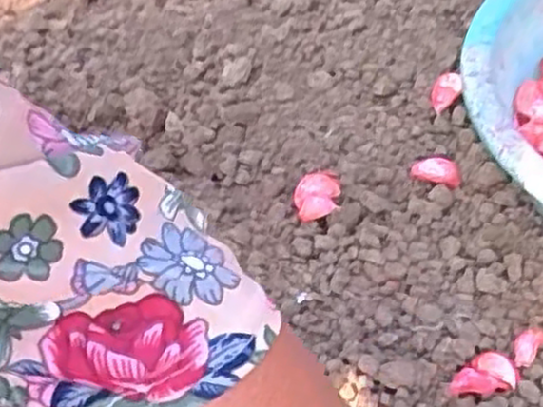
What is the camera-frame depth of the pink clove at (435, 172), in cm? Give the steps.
Edge pixels: (410, 167), (460, 179)
True span across the view ≈ 3.9 cm
Span in the image = √((460 − 410)² + (179 − 167)²) = 51 px
Focal length ≈ 760 px
Distance from the camera = focal length × true span ÷ span in the image = 760 × 3.9 ÷ 51 = 58.1 cm
